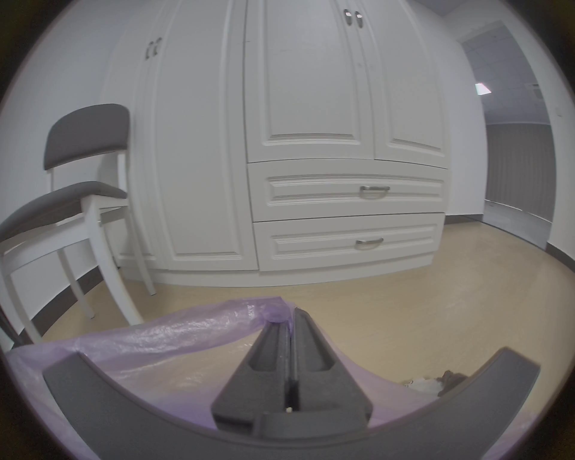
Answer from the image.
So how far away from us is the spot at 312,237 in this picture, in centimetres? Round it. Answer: 50
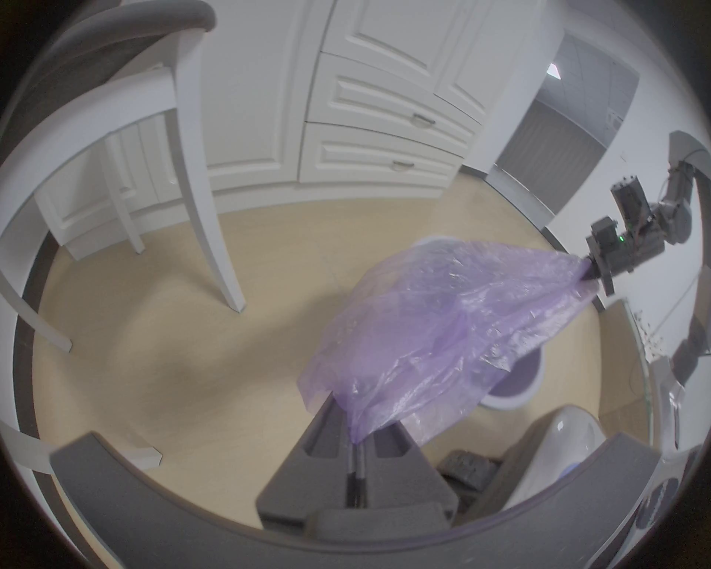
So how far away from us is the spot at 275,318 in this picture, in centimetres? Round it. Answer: 36
